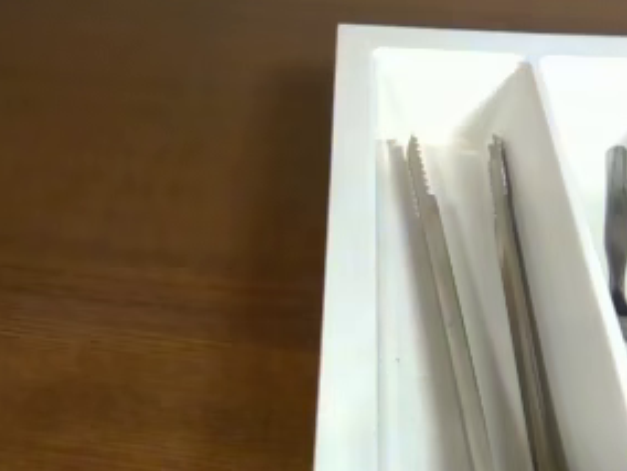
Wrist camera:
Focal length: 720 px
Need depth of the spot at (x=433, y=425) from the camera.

259 mm

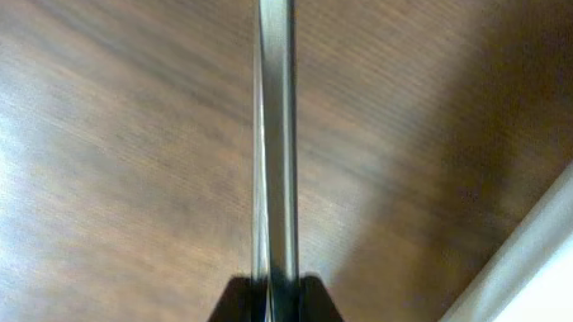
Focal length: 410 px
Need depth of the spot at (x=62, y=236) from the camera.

171 mm

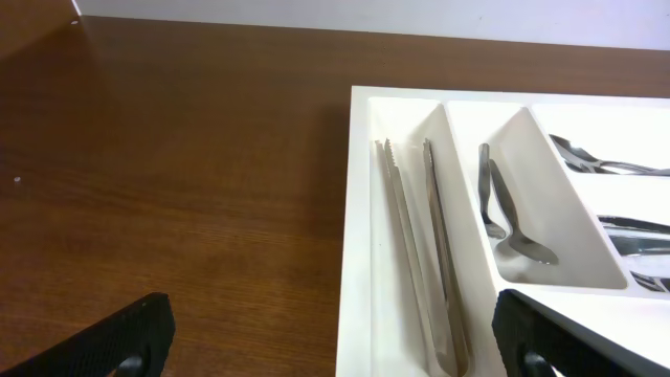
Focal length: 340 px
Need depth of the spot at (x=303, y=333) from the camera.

229 mm

